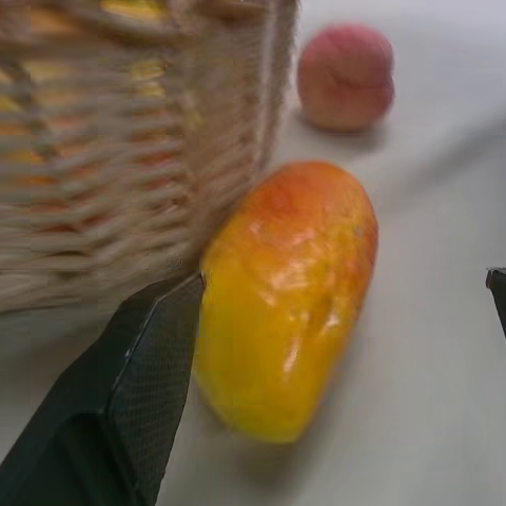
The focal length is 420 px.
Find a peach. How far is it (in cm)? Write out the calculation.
Pixel: (346, 84)
Endpoints: (345, 24), (345, 131)
Span in the image = 131 − 24 = 107 px
True span ≈ 5.8 cm
Distance = focal length × true span / span in the image = 420 × 5.8 / 107 = 22.8 cm
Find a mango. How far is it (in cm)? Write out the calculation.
Pixel: (287, 268)
Endpoints: (201, 267), (354, 324)
Span in the image = √((354 − 201)² + (324 − 267)²) = 163 px
True span ≈ 5.2 cm
Distance = focal length × true span / span in the image = 420 × 5.2 / 163 = 13.4 cm
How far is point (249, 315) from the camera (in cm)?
11.5
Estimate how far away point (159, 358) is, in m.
0.072
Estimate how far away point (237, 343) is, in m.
0.114
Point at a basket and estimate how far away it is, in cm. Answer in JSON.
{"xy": [118, 129], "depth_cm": 10.7}
